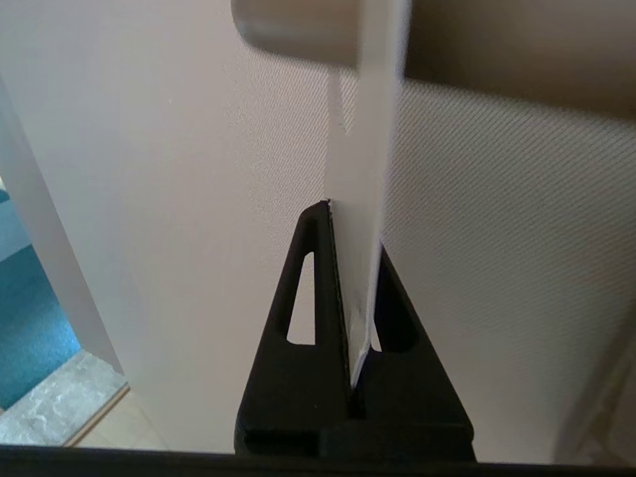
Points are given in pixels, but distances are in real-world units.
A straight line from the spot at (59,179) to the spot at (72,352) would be 80 cm long.
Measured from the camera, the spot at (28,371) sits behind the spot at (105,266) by 51 cm.
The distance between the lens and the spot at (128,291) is 61 cm.
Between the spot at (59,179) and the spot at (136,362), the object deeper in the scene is the spot at (136,362).
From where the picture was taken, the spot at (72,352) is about 123 cm away.
